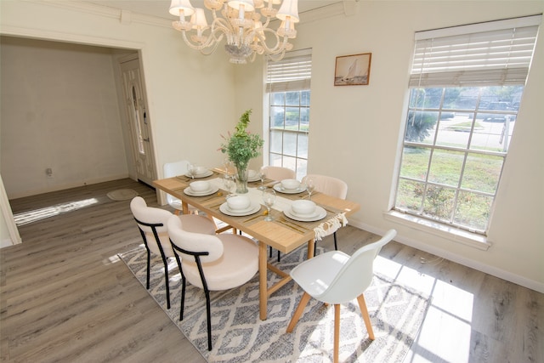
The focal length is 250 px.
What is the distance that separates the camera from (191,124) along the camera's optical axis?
3971 millimetres

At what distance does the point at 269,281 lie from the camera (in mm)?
2248

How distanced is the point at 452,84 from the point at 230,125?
3197mm

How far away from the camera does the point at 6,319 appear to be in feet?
6.13

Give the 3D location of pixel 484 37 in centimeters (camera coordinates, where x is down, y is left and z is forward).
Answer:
(-119, -175, 209)

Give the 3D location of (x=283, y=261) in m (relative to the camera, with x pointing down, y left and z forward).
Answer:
(0.80, -0.12, 2.54)

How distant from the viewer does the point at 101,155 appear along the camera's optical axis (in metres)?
4.94

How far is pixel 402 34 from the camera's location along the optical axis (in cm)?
245

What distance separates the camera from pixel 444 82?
2.29 m

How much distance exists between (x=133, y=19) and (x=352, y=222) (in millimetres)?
3730

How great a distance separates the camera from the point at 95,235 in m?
3.02

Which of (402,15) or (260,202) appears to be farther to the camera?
(402,15)

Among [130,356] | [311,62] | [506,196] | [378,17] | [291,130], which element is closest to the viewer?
[130,356]

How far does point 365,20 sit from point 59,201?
5048 millimetres

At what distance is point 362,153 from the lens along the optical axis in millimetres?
2973

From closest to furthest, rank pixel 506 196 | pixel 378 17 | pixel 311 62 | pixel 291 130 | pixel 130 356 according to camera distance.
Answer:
pixel 130 356 → pixel 506 196 → pixel 378 17 → pixel 311 62 → pixel 291 130

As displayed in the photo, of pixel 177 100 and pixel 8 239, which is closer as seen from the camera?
pixel 8 239

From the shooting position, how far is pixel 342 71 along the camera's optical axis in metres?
2.93

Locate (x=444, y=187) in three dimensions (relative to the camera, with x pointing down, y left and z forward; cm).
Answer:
(6, -176, 258)

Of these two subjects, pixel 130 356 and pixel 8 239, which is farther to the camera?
pixel 8 239

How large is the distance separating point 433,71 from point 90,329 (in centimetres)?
353

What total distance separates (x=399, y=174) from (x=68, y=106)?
5428 mm

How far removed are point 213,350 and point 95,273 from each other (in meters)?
1.50
